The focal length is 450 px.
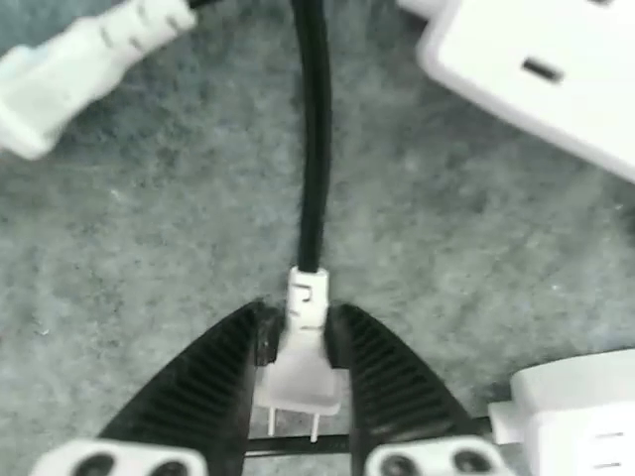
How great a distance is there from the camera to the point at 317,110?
3.69 inches

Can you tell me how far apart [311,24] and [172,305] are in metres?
0.077

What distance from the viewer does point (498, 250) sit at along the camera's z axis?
0.111 meters

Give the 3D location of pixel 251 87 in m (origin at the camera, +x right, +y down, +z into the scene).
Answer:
(-0.016, -0.032, 0.094)

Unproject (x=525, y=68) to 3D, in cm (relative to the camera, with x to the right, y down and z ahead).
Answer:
(3.3, -2.8, 7.4)

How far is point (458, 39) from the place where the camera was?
73mm

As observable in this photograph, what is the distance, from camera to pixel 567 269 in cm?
11.4

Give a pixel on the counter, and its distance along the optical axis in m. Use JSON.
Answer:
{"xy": [140, 228], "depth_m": 0.109}

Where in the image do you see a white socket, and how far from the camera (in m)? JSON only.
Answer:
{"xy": [541, 69], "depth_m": 0.074}

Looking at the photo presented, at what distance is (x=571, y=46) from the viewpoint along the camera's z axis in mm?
72

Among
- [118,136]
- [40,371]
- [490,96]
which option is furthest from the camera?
[40,371]

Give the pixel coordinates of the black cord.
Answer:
(316,149)

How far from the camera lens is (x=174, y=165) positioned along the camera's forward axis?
0.102m

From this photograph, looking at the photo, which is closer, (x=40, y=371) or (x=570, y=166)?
(x=570, y=166)

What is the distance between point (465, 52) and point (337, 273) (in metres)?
0.059

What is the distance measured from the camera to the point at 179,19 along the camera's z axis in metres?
0.077

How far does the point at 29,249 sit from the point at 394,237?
9.0 cm

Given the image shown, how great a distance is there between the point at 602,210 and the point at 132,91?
11.0cm

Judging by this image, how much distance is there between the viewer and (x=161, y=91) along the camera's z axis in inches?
3.73
